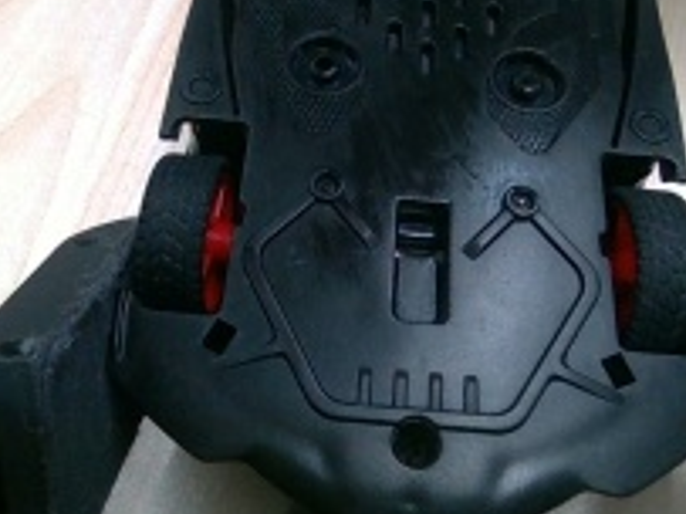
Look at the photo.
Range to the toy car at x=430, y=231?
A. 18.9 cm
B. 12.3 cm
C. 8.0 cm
C
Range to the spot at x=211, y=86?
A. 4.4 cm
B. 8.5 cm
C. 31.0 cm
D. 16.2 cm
B
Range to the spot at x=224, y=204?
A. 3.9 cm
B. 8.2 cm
B
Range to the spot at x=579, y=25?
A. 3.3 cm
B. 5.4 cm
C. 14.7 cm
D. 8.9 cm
D
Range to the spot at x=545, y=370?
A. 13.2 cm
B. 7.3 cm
B
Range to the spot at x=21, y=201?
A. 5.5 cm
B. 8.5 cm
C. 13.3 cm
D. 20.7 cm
C
